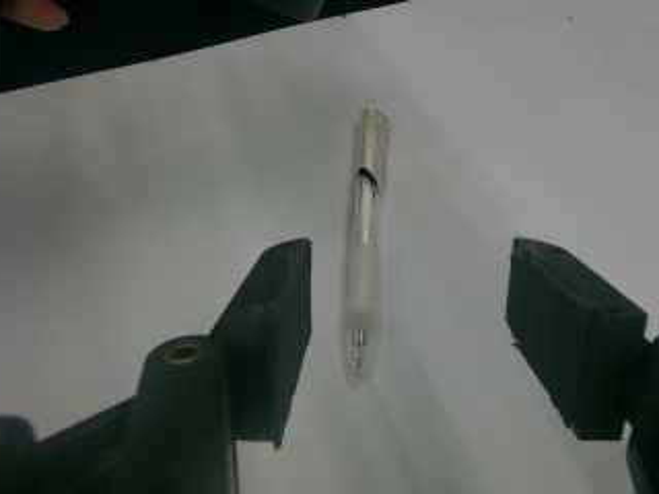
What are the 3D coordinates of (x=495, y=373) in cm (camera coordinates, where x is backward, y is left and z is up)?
(-16.2, -6.2, -4.7)

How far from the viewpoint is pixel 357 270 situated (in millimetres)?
190

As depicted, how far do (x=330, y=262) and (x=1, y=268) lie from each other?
0.144 m

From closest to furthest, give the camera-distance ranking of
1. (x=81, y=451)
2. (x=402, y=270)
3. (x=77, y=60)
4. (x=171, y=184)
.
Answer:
(x=81, y=451) → (x=402, y=270) → (x=171, y=184) → (x=77, y=60)

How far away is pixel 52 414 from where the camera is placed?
169mm

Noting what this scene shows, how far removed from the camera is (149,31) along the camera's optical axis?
311 millimetres

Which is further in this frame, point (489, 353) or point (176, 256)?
point (176, 256)

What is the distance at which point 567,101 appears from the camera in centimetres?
24.5

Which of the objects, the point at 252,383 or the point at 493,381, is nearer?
the point at 252,383

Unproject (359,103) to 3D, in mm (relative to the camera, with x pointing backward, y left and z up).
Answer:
(-255, -18, 82)

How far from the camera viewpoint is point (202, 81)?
0.274m

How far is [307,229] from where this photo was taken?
0.206 m

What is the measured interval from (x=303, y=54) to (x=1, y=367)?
224 millimetres

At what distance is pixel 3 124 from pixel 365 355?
9.53 inches

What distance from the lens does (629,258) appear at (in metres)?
0.185

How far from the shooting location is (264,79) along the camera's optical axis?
0.893 ft

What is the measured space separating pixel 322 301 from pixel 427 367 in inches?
1.95

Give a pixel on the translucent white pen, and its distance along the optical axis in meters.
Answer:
[367,231], 0.201 meters
